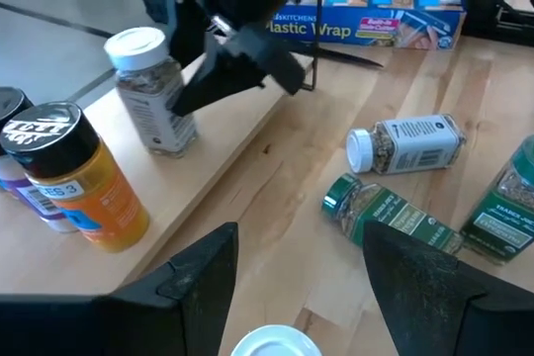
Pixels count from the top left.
Question: Which direction, left or right, do you sweep the white-lidded spice jar seen at <407, 144> to get it farther from the gripper, as the camera sees it?
a. left b. right
Answer: b.

Question: Where would you grab the white-lidded spice jar seen at <407, 144>, its left or right side, to pull it in toward the middle of the image?
a. right b. left
Answer: b.

